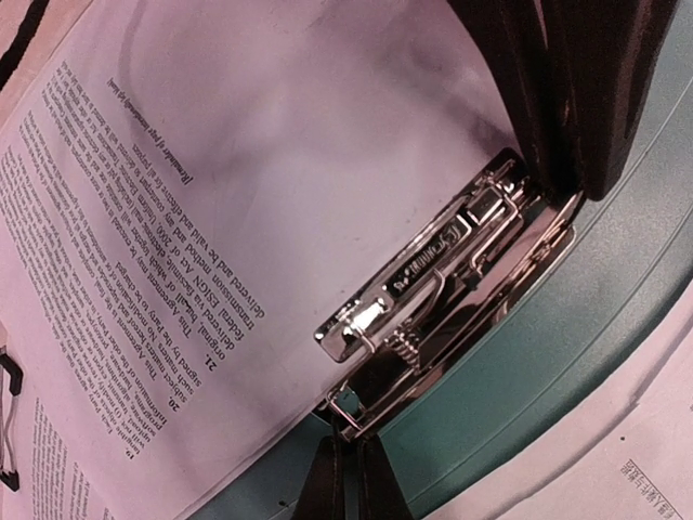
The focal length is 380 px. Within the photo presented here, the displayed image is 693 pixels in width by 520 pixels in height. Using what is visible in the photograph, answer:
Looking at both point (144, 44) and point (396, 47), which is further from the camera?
point (144, 44)

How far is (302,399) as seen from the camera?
10.5 cm

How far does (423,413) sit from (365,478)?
2.9 cm

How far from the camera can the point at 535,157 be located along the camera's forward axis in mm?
77

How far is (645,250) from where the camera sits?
0.265ft

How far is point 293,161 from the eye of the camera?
0.113m

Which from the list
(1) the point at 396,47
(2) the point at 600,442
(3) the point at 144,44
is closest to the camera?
(2) the point at 600,442

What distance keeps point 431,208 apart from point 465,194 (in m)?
0.010

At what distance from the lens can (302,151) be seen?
4.43 inches

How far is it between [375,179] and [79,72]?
16.3cm

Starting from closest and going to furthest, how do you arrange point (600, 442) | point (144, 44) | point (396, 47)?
point (600, 442), point (396, 47), point (144, 44)

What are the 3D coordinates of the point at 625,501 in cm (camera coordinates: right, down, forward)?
(8.2, 7.0, 7.7)

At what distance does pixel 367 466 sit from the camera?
7.7 cm

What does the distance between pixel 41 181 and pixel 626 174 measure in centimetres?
22.8

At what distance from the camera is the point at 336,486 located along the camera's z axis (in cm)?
6.9

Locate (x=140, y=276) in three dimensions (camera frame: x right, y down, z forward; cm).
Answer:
(-7.4, 0.3, 12.0)

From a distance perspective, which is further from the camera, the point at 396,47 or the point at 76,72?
the point at 76,72

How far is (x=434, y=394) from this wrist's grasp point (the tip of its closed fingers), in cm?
2.7

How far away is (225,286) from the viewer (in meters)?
0.114

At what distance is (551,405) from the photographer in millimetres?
87

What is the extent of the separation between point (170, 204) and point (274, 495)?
0.103 metres

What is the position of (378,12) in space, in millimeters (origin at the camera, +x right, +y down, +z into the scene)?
(9, -85, 107)

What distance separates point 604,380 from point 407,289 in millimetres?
61

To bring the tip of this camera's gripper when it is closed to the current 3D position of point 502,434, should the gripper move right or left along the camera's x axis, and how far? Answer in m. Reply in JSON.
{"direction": "right", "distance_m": 0.040}

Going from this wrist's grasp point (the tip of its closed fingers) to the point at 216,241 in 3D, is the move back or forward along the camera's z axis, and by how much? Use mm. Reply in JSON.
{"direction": "forward", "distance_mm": 22}

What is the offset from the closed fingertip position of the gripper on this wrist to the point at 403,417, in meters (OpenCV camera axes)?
(0.013, -0.010, 0.003)

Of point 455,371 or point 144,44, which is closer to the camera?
point 455,371
